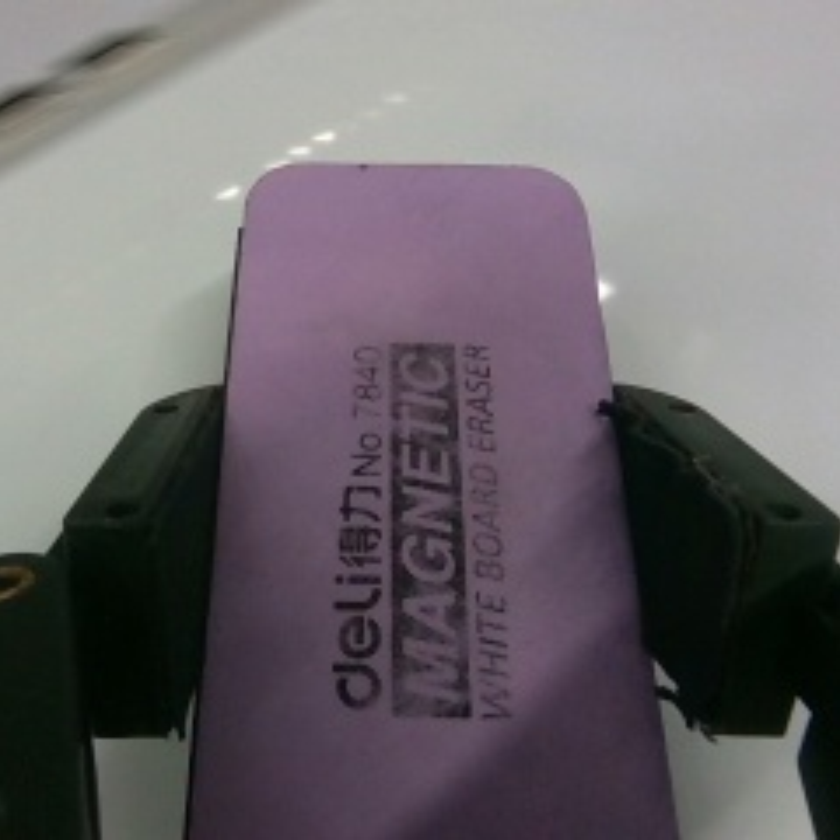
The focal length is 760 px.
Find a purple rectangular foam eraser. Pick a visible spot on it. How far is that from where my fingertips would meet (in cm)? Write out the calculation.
Where the fingertips would meet: pixel (407, 471), depth ≈ 11.4 cm
Purple rectangular foam eraser: pixel (428, 705), depth ≈ 7.6 cm
Forward = object depth − fingertip depth = 7.6 − 11.4 = -3.8 cm
Right of the fingertips ≈ -0.1 cm
Down from the fingertips ≈ 2.1 cm
Total distance = √(forward² + right² + down²) = √((-3.8)² + (-0.1)² + 2.1²) = 4.3 cm
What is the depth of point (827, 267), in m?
0.136
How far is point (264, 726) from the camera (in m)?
0.075
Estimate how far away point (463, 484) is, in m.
0.085
